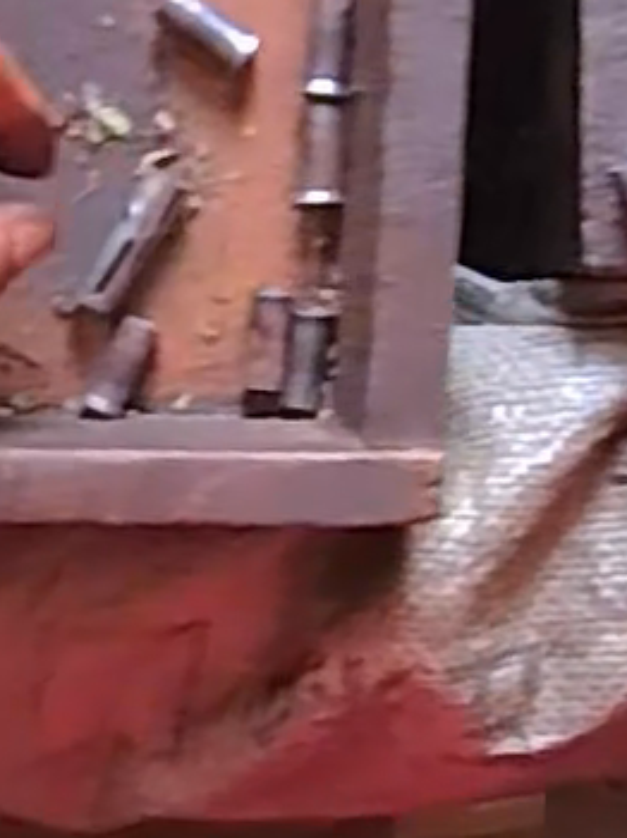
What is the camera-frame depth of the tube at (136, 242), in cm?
37.9
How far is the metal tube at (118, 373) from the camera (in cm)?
38.4
